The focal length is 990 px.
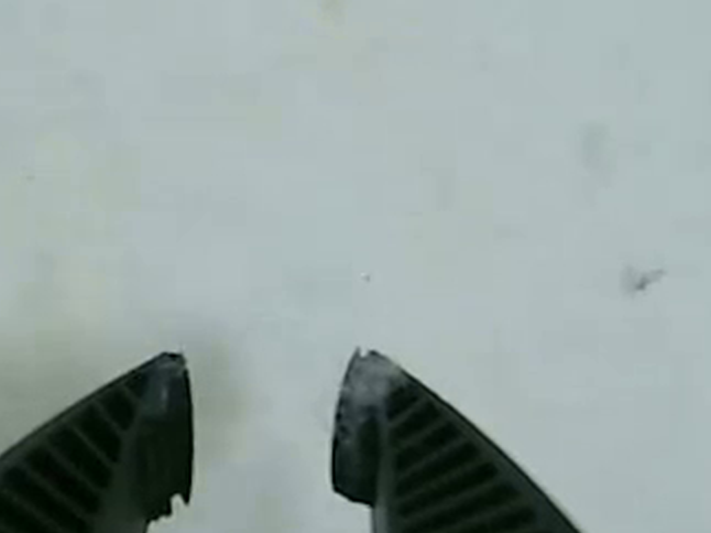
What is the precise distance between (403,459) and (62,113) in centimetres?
7.2

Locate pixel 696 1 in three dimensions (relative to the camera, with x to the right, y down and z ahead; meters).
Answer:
(0.061, -0.048, 0.186)

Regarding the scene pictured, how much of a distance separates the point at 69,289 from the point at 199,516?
0.039 metres

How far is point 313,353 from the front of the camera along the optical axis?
15.5 cm

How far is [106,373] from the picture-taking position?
14.3 cm

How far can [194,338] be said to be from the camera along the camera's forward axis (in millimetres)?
148

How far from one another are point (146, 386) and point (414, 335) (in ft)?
0.178

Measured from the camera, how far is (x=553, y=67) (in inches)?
6.88

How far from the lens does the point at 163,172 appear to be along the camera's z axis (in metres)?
0.149

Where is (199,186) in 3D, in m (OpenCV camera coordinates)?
(-0.024, -0.012, 0.151)

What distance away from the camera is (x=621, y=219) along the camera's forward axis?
0.178m

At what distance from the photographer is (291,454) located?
0.153m

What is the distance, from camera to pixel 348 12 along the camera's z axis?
0.530 feet

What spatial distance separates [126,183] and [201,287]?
19 mm

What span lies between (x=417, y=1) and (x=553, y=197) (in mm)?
40

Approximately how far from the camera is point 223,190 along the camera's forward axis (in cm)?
15.2

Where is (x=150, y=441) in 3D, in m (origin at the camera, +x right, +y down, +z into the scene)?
(-0.024, 0.020, 0.113)

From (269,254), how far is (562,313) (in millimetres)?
53
